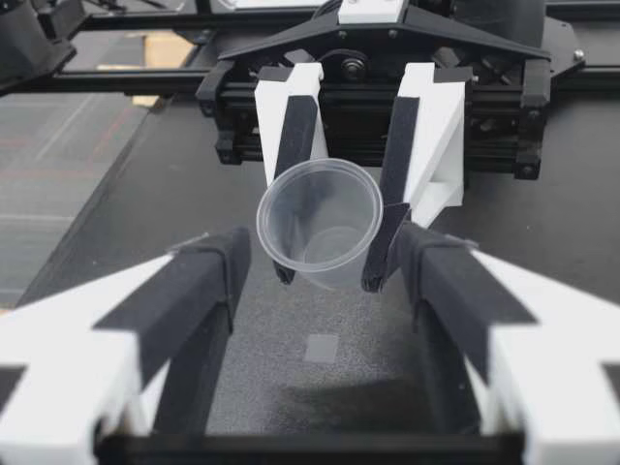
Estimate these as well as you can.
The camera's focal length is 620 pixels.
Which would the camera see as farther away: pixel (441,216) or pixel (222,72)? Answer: Pixel (441,216).
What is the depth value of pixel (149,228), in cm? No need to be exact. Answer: 50 centimeters.
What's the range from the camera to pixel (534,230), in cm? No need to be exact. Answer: 45 centimeters.
